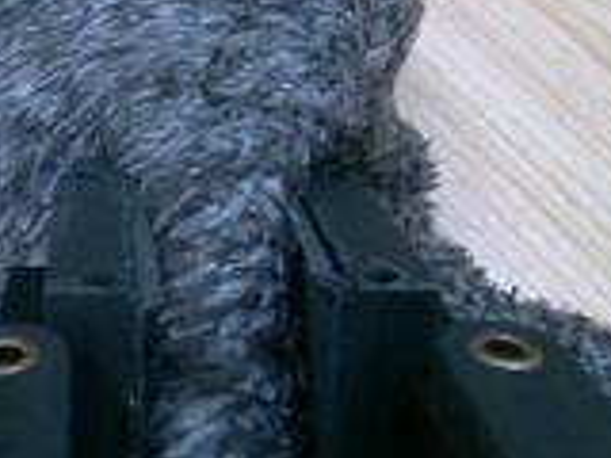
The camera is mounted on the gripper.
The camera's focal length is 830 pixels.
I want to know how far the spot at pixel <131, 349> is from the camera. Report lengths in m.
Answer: 0.074
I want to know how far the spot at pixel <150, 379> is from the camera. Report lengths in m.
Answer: 0.083
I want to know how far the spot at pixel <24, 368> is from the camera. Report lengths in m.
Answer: 0.066
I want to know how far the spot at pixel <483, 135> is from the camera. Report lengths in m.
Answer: 0.181
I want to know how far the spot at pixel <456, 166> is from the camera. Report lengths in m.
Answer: 0.176
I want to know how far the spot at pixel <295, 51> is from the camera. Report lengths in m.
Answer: 0.107
